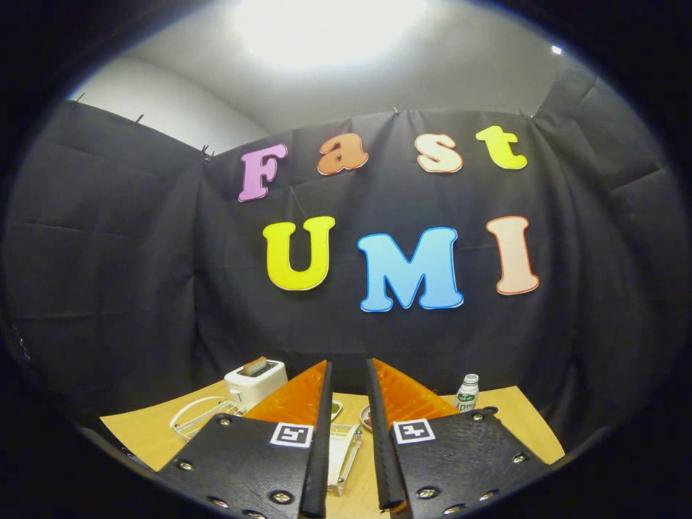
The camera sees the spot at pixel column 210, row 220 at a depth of 105.8 cm.
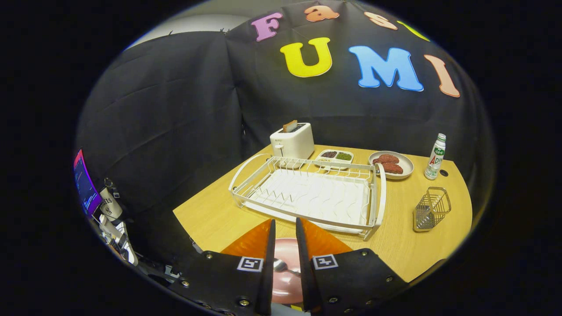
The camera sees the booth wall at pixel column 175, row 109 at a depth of 57.6 cm.
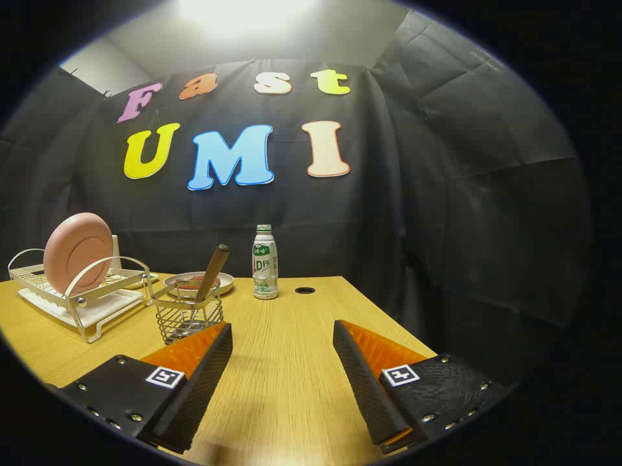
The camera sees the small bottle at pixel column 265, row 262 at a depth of 48.5 cm.
